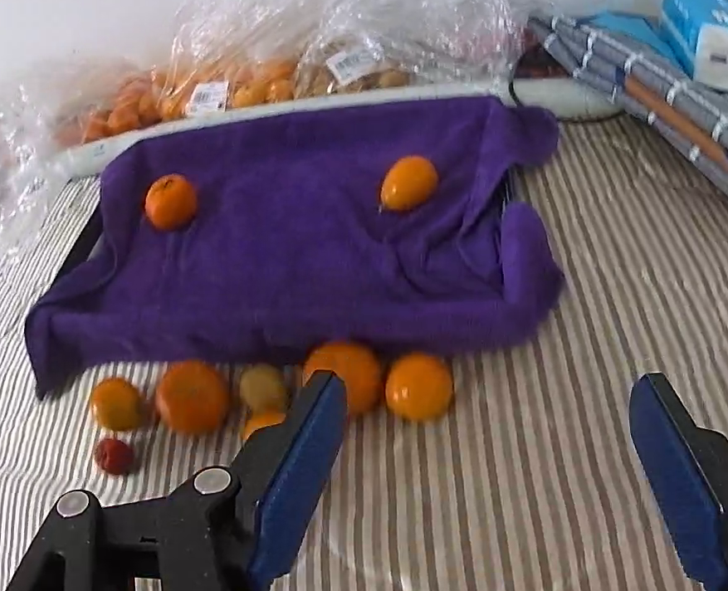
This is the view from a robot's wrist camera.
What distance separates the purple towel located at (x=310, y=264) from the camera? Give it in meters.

0.327

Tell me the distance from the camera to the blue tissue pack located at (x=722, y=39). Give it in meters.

0.287

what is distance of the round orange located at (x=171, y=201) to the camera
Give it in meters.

0.365

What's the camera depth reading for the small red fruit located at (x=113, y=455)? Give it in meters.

0.255

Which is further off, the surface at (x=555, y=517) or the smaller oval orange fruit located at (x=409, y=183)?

smaller oval orange fruit located at (x=409, y=183)

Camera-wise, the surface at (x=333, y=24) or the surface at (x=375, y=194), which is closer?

surface at (x=375, y=194)

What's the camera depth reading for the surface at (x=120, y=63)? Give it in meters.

0.529

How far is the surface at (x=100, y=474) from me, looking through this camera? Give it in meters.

0.268

